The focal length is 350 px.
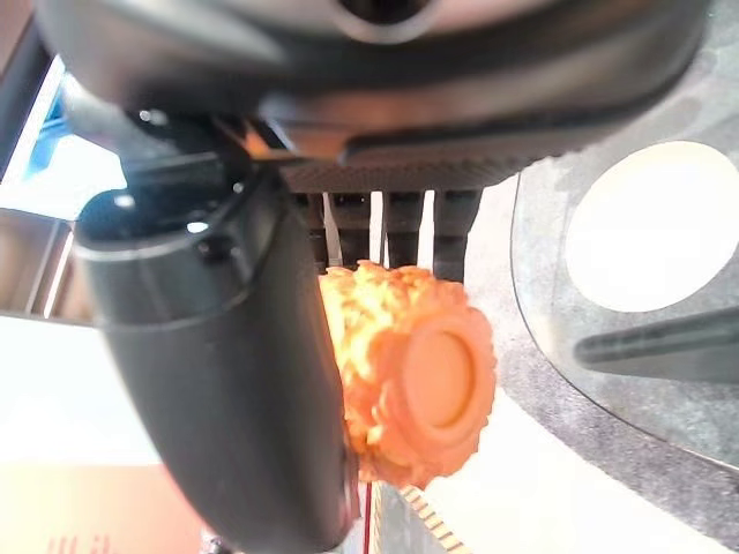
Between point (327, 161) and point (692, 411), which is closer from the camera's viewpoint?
point (327, 161)

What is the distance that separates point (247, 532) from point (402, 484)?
0.122 ft

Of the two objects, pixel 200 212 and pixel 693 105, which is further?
pixel 693 105

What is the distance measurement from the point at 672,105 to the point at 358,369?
0.507m

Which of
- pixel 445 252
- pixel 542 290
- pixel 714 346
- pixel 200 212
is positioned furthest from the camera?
pixel 542 290

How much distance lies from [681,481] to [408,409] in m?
0.773

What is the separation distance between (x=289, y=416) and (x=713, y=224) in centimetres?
43.6

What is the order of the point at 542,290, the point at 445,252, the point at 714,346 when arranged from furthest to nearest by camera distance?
the point at 542,290, the point at 714,346, the point at 445,252

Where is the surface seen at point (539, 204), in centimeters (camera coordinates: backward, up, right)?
(-55.4, 13.4, 28.2)

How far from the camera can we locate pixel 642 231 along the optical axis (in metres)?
0.385

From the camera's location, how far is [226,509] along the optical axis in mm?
69

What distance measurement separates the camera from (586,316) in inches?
17.81

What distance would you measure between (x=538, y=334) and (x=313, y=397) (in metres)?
0.529

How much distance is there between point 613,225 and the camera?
0.416 metres

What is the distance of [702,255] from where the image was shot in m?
0.325

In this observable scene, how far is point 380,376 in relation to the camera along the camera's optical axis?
3.72 inches

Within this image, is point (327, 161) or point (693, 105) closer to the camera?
point (327, 161)

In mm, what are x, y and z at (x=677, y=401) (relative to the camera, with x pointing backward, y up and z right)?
(-346, -114, 318)

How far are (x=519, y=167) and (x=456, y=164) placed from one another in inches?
0.56

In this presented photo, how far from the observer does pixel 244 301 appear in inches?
2.17

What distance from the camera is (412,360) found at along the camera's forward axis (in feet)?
0.323

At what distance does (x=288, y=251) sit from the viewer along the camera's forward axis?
0.061 meters

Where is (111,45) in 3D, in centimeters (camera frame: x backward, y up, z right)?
(-4.6, 3.2, -3.3)
